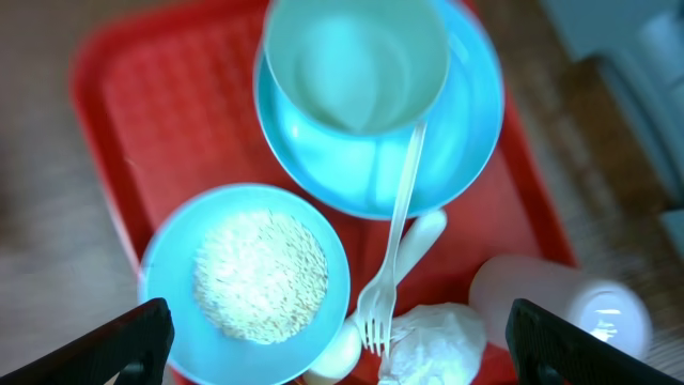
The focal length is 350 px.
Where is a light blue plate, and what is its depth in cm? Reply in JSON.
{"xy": [215, 358], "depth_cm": 21.8}
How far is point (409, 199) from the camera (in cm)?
23.7
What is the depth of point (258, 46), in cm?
26.0
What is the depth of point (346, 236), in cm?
25.9
